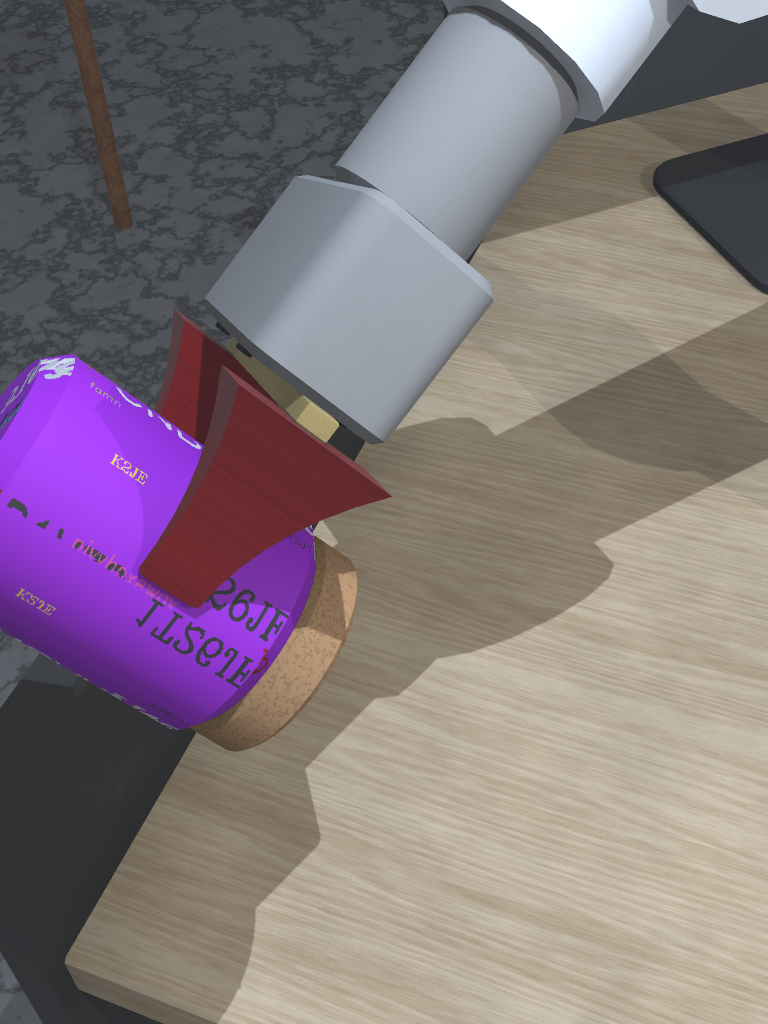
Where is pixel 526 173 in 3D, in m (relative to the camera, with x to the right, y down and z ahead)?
(0.037, -0.087, 0.327)

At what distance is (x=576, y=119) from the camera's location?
0.747 meters

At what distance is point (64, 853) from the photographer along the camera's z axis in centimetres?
50.2

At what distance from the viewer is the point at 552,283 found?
0.830 metres

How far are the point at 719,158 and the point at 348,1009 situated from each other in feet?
2.147

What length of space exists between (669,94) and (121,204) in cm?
134.5

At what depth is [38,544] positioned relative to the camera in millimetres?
299

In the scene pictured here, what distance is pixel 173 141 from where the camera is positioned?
7.097 feet

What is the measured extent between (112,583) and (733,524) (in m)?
0.448

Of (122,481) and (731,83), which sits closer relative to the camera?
(122,481)

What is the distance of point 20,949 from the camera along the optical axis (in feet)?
1.647

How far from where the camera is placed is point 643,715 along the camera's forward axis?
59.6cm

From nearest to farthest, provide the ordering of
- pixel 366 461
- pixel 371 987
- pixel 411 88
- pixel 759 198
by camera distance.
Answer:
pixel 411 88
pixel 371 987
pixel 366 461
pixel 759 198

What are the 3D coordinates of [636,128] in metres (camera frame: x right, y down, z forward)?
(0.191, -0.289, 0.959)

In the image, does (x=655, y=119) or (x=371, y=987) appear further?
(x=655, y=119)

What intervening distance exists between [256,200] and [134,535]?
1797 millimetres

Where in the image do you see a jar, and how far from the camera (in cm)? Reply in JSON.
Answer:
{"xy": [94, 543], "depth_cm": 30.3}

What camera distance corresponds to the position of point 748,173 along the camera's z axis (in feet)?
2.927
